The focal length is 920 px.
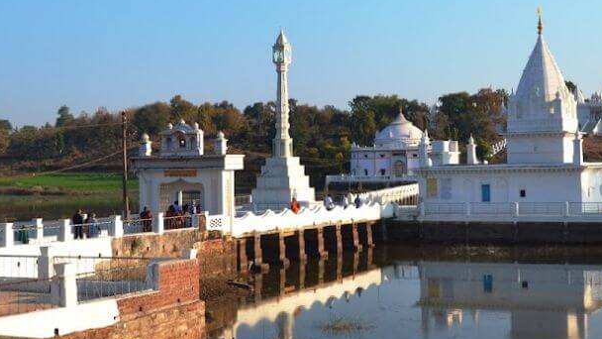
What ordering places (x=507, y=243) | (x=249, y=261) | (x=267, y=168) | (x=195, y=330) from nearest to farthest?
(x=195, y=330) < (x=249, y=261) < (x=507, y=243) < (x=267, y=168)

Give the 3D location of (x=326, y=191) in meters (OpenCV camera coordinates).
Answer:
(2.07, 1.83, 75.51)

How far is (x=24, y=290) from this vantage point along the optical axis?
20.5 m

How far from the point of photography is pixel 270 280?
113 feet

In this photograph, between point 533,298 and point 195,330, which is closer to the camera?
point 195,330

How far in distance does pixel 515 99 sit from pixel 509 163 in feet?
12.6

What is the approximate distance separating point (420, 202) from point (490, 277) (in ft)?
43.2

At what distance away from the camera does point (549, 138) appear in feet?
157

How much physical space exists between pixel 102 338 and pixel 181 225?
48.7ft

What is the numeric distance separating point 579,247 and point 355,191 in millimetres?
37064

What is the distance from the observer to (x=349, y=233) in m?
45.0

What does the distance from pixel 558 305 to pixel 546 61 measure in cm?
2493

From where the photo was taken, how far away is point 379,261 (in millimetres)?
41292

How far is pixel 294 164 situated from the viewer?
5319 cm

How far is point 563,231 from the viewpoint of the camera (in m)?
43.7

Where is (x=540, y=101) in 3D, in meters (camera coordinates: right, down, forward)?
(12.69, -3.60, 48.97)

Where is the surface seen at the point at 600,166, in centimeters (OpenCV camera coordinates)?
(1540, -18, 4744)

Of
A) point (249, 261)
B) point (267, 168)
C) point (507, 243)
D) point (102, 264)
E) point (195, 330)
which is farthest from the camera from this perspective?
point (267, 168)

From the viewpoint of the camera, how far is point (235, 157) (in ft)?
117

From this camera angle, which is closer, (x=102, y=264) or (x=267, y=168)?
(x=102, y=264)

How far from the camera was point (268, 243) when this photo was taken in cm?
3877

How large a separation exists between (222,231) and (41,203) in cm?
4951

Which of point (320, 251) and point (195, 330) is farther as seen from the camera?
point (320, 251)
